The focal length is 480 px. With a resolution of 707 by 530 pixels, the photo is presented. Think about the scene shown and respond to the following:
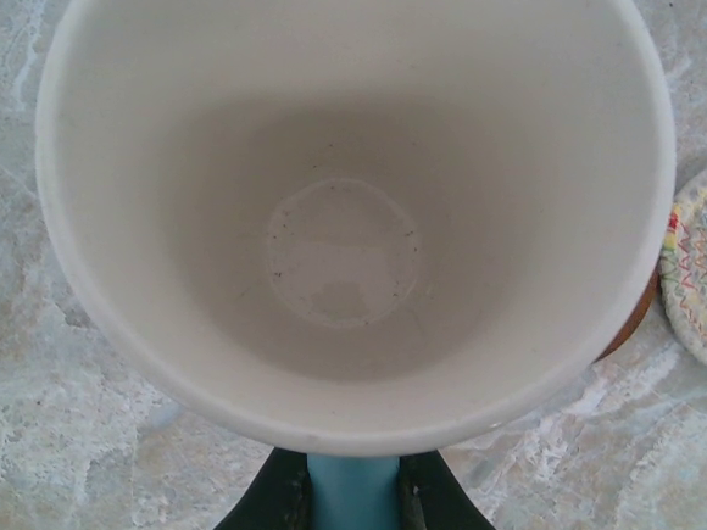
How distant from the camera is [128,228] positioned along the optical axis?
0.071 metres

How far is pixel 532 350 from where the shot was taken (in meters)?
0.064

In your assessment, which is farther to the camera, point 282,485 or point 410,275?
point 410,275

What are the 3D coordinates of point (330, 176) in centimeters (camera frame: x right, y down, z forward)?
(-0.8, -2.9, 15.8)

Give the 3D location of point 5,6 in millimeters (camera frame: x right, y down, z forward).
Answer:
(-172, -128, 231)

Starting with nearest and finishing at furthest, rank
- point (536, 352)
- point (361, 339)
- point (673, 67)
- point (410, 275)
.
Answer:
point (536, 352)
point (361, 339)
point (410, 275)
point (673, 67)

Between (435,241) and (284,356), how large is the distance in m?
0.067

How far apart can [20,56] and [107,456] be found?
19.2cm

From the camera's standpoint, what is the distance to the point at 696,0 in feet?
0.811

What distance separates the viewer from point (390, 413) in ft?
0.196

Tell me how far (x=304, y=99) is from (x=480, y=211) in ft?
0.163

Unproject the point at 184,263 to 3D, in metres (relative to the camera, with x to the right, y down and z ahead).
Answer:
(-0.031, 0.000, 0.088)

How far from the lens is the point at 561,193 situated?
8.1 centimetres

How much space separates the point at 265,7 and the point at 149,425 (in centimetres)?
17.0

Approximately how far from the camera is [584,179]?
0.075 m

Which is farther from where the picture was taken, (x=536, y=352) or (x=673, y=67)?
(x=673, y=67)

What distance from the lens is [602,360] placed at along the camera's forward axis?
0.205 m

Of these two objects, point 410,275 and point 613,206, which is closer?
point 613,206

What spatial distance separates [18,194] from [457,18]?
0.694 ft

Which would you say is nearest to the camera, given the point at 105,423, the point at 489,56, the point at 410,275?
the point at 489,56

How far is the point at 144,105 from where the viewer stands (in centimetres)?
7.5

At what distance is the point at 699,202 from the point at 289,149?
0.190 meters

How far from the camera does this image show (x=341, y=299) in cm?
15.9
